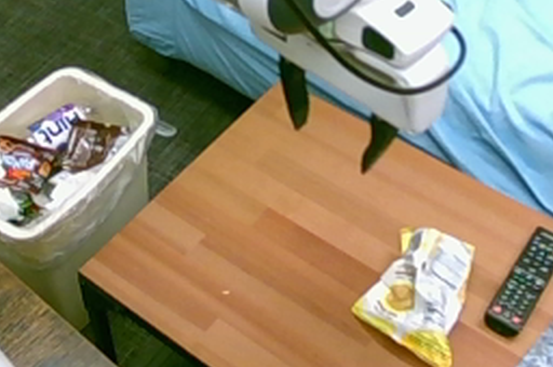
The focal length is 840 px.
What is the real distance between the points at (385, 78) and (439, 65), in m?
0.045
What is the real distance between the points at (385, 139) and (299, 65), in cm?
10.6
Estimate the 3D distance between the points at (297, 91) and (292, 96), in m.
0.011
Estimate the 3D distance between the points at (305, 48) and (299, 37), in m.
0.011
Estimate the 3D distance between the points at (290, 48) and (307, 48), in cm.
2.4
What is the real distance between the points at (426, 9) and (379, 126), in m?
0.128
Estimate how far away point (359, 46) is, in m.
0.680
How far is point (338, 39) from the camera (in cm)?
70.0
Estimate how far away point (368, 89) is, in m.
0.720
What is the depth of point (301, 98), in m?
0.823
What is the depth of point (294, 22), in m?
0.576
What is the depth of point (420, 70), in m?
0.663
